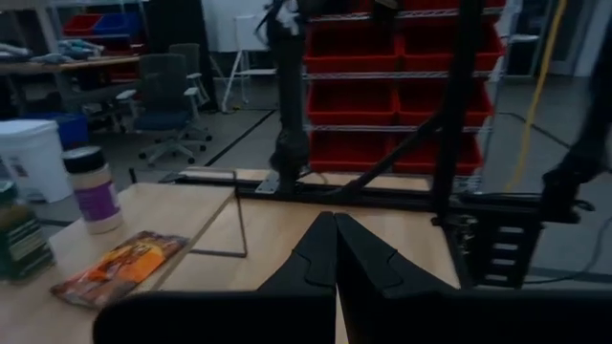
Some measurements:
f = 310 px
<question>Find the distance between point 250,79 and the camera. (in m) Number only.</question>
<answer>4.93</answer>
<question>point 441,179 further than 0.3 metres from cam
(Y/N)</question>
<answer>Y</answer>
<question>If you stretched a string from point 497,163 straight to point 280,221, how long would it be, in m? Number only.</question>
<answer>2.59</answer>
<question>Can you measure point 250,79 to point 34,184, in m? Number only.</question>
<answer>3.26</answer>
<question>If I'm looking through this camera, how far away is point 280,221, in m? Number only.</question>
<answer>0.72</answer>
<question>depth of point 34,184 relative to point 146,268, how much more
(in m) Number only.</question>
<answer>1.98</answer>
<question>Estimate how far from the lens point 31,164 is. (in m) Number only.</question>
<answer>2.27</answer>
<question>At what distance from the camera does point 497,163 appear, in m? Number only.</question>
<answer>2.66</answer>
